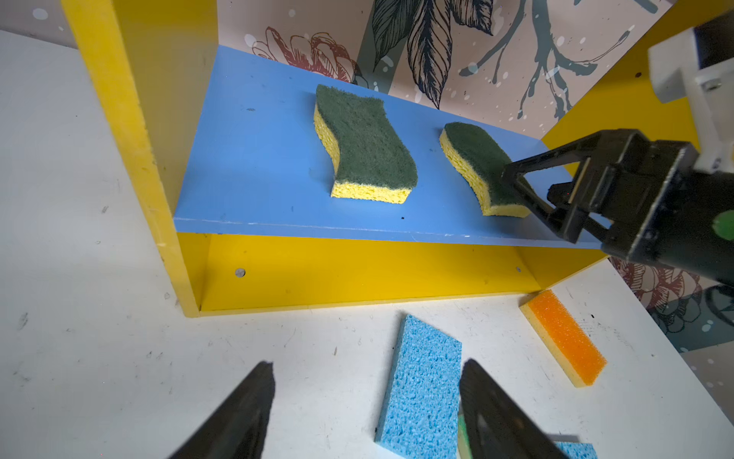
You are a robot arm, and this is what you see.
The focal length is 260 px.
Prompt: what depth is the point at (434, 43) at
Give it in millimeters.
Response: 512 millimeters

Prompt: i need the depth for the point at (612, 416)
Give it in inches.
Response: 13.8 inches

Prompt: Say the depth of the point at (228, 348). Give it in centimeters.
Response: 23.7 centimeters

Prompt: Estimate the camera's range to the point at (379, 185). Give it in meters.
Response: 0.192 meters

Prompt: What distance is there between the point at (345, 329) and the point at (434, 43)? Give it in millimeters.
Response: 523 millimeters

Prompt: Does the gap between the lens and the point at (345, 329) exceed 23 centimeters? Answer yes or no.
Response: yes

